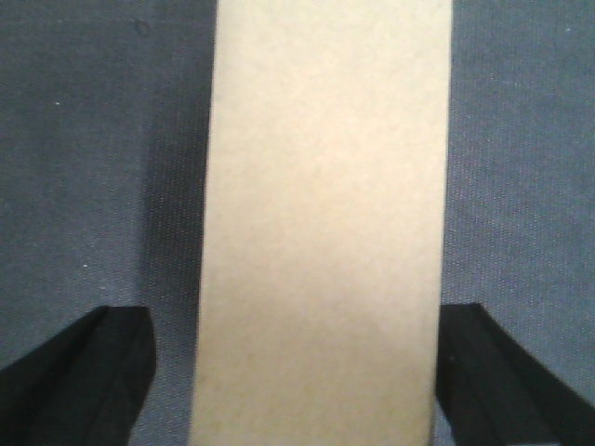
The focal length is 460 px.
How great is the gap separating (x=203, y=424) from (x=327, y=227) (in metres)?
0.042

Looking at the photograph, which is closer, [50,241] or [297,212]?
[297,212]

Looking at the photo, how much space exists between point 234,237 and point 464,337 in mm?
47

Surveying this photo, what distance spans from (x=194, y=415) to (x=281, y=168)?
48 millimetres

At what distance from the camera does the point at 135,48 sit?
0.253 m

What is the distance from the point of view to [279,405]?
82 millimetres

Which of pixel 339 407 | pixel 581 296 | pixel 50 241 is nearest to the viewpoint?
pixel 339 407

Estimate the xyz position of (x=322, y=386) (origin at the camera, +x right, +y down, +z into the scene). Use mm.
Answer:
(6, 32, 82)

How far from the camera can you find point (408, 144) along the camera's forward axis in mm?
86

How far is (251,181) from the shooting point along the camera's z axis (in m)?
0.086

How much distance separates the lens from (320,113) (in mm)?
86

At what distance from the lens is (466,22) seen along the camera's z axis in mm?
267

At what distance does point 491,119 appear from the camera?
0.873ft

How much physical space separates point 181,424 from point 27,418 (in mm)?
197

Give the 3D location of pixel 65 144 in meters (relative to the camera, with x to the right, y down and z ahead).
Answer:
(-0.118, -0.032, 0.249)

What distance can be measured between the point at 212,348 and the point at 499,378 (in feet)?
0.161

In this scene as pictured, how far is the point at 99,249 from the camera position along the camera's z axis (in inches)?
9.72

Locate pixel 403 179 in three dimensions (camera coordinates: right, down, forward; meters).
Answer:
(0.022, -0.005, 0.086)

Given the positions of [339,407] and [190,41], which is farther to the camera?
[190,41]

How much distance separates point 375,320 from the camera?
8.3 cm

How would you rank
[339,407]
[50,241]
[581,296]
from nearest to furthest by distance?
[339,407]
[50,241]
[581,296]

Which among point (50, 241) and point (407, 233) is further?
point (50, 241)
